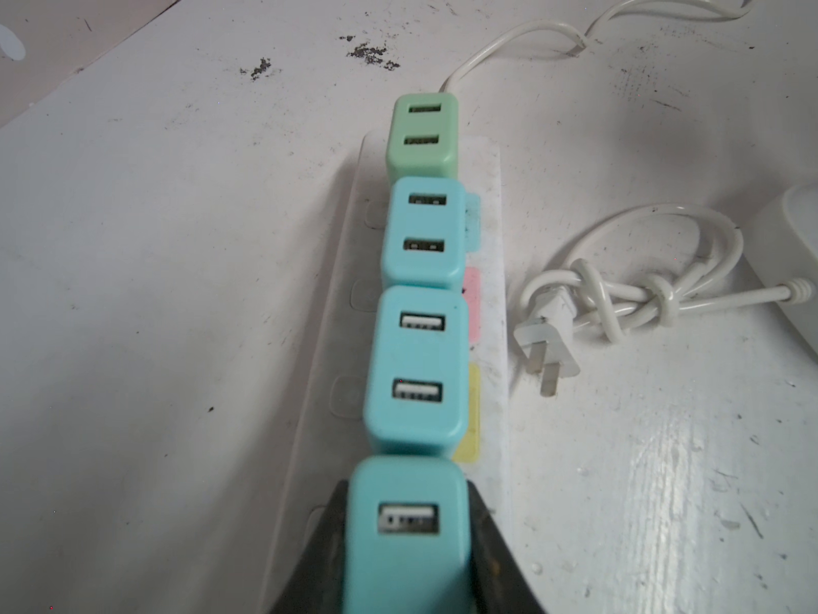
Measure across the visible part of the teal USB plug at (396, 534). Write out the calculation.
Physical span ~ 2.5 cm
Endpoints: (345, 534), (470, 534)
Span in the image = 470 - 345 = 125 px
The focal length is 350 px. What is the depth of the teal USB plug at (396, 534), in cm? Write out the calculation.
Distance from the camera = focal length * physical span / span in the image = 350 * 2.5 / 125 = 7.0 cm
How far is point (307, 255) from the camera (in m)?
0.197
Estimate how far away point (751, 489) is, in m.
0.140
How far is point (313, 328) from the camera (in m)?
0.176
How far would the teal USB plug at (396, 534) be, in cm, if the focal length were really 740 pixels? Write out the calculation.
Distance from the camera = focal length * physical span / span in the image = 740 * 2.5 / 125 = 14.8 cm
